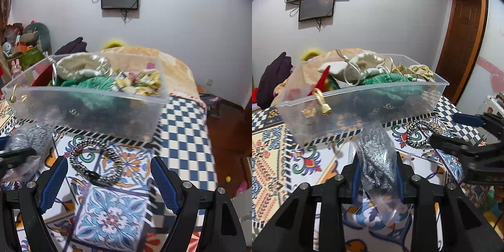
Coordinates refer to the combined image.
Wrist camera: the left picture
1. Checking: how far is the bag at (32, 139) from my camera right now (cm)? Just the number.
13.1
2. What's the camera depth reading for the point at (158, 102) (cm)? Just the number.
12.6
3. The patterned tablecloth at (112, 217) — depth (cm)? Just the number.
10.8
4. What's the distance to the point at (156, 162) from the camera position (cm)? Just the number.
10.5
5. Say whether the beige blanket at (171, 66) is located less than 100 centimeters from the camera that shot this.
yep
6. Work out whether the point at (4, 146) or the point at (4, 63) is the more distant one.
point at (4, 63)
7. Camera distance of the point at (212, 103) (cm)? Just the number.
116.4
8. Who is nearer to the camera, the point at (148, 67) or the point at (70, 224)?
point at (70, 224)
